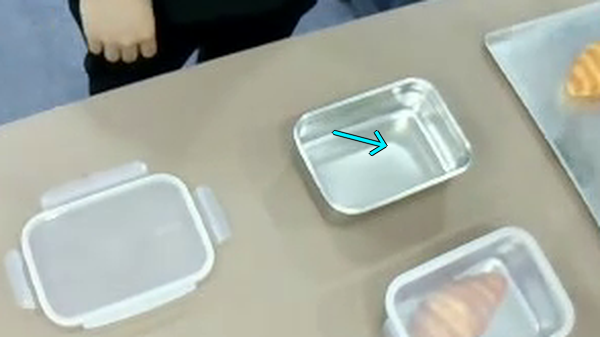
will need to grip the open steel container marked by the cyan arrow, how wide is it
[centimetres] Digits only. 17.7
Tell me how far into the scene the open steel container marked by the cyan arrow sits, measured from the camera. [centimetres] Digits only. 85.9
